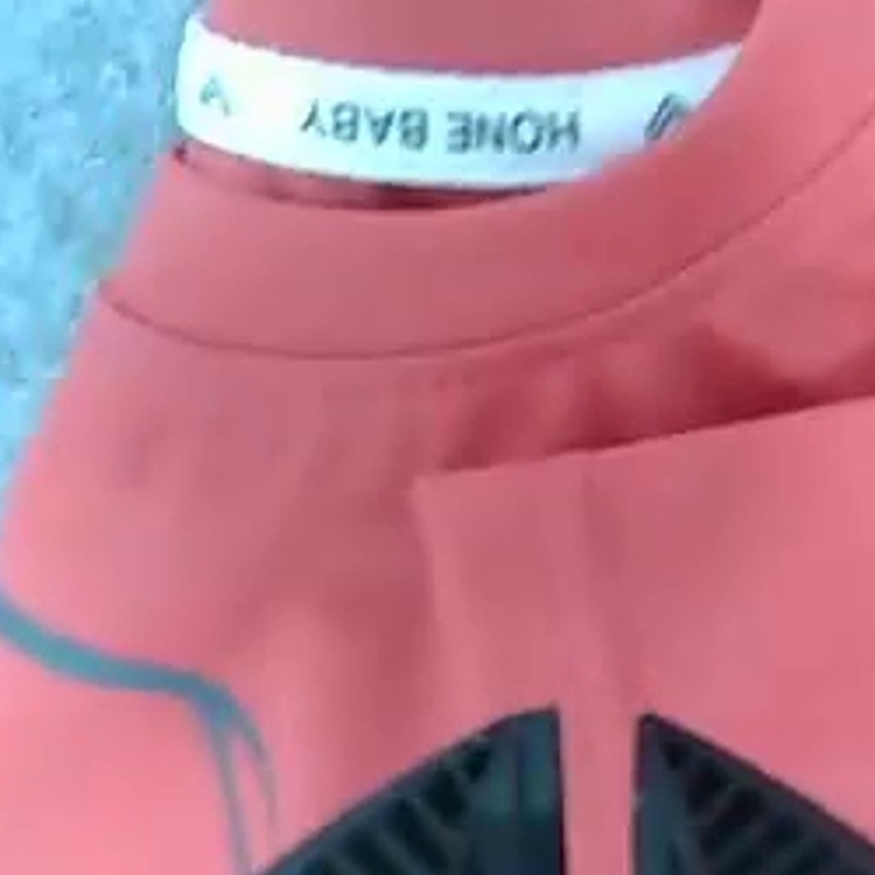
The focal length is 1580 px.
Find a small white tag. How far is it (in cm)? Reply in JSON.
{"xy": [274, 106], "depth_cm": 15.3}
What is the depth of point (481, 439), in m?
0.159
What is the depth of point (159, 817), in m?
0.180
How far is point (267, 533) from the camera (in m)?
0.169
